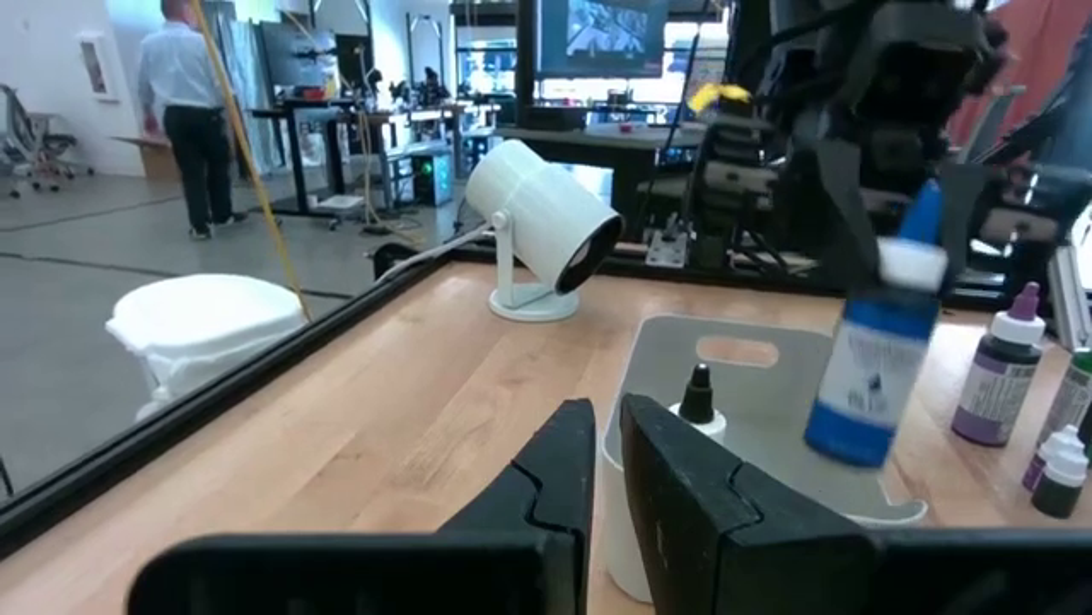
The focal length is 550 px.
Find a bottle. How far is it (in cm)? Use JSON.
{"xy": [1007, 357], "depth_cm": 38.0}
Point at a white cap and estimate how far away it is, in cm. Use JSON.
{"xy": [911, 258], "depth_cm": 22.0}
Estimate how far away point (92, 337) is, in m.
2.23
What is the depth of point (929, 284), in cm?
21.7
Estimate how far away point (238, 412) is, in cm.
42.4
